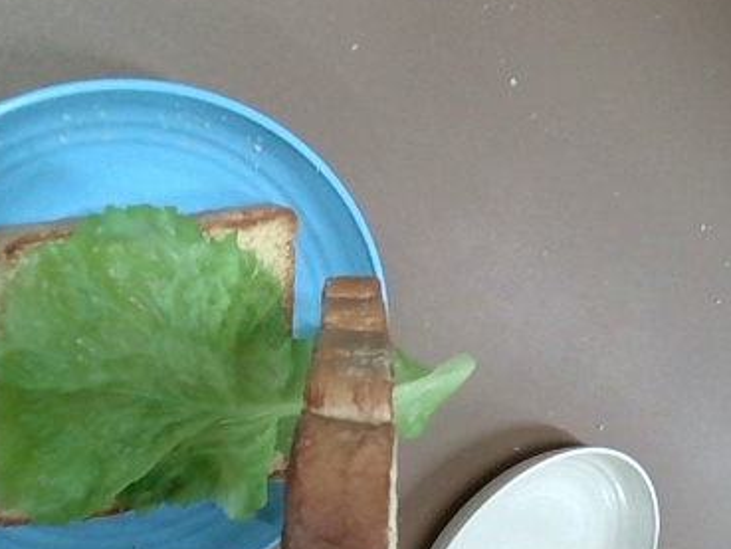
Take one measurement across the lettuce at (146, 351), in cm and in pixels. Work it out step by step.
Physical size ≈ 9.0 cm
Opposite edges: (143, 207), (150, 508)
Size in pixels = √((150 - 143)² + (508 - 207)²) = 301 px
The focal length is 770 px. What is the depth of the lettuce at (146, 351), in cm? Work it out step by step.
Distance = focal length × physical size / size in pixels = 770 × 9.0 / 301 = 23.0 cm
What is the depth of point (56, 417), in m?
0.235
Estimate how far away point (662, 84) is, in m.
0.400
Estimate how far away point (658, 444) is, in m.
0.519
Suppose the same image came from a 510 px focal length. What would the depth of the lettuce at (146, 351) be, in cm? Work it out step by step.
Distance = focal length × physical size / size in pixels = 510 × 9.0 / 301 = 15.2 cm
